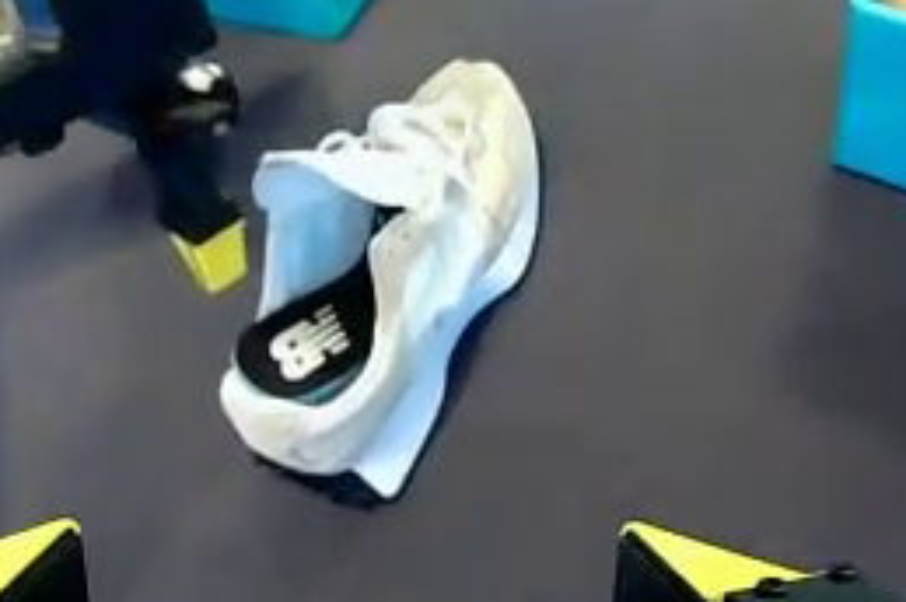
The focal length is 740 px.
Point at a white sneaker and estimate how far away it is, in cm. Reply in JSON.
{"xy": [400, 229], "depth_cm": 37.4}
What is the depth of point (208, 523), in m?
0.476
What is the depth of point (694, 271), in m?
0.402
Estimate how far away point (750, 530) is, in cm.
32.9
